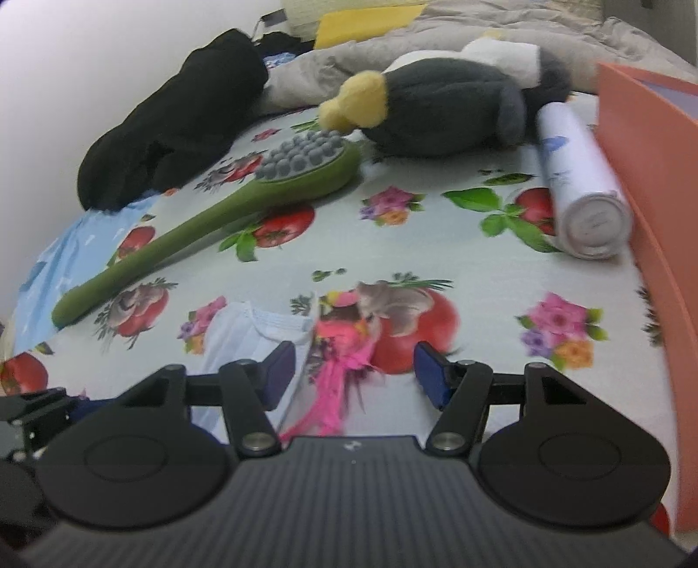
The camera depth at the green long-handled brush @ (209, 218) is 12.4 inches.
When pixel (462, 74) and the white spray can @ (579, 188) are compared by distance to the camera, the closer is the white spray can @ (579, 188).
The distance between the camera and the pink feathery toy @ (345, 361) comes out to 6.6 inches.
